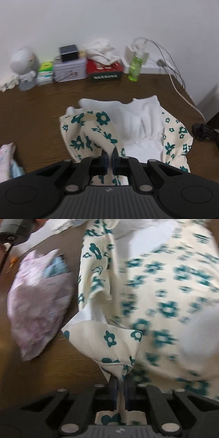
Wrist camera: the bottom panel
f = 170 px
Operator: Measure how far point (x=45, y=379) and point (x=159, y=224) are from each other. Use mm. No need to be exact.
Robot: 427 mm
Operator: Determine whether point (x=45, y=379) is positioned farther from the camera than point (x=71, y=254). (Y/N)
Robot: N
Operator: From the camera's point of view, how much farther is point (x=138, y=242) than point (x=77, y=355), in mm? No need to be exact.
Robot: 63 mm
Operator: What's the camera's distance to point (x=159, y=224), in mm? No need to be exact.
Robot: 353 mm
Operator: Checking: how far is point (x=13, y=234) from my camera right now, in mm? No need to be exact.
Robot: 154 mm
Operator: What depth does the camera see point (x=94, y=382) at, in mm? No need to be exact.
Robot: 254 mm
